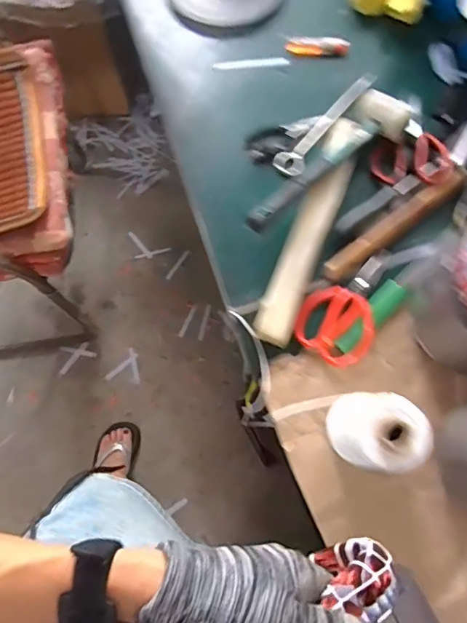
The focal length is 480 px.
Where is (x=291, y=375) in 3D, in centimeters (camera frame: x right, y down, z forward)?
(7.2, 8.0, 59.4)

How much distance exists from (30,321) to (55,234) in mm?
560

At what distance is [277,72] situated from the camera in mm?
747

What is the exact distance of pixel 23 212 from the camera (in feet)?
2.829

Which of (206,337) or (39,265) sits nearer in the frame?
(39,265)

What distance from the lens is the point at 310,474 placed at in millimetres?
568

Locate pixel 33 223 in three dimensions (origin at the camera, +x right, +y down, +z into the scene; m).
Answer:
(-0.366, -0.160, 0.874)

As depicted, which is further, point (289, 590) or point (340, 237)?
point (340, 237)

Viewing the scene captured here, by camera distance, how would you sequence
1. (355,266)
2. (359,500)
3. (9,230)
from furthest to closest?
(9,230) → (355,266) → (359,500)

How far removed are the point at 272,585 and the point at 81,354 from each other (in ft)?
3.745

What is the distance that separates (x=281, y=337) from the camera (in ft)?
1.935

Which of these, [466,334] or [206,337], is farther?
[206,337]

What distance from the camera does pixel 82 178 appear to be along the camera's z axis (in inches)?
57.92

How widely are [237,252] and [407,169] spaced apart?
0.268 m

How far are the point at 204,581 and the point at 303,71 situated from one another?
2.356 ft

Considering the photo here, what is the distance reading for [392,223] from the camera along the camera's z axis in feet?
2.092

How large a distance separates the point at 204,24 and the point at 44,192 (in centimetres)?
40.8

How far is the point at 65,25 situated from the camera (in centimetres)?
118.1

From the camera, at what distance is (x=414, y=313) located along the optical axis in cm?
57.3

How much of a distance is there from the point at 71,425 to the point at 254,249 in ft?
2.911

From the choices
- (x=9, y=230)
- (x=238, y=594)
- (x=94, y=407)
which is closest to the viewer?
(x=238, y=594)

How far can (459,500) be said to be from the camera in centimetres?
50.2

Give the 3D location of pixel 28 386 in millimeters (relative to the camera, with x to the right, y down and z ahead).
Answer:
(-569, 206, 1325)
